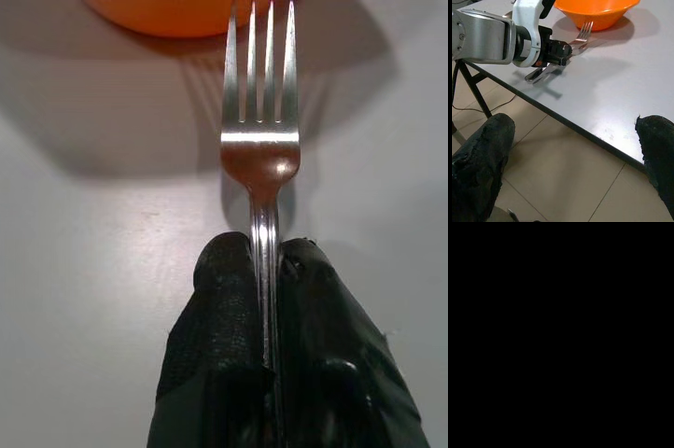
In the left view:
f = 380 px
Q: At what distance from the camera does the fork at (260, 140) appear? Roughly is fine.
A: About 0.12 m
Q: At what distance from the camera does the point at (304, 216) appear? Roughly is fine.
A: About 0.11 m
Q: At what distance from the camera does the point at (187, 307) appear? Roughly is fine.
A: About 0.08 m
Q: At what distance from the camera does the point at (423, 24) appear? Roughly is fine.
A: About 0.16 m
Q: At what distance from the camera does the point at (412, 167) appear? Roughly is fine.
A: About 0.13 m
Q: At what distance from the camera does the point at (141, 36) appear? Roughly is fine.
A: About 0.15 m
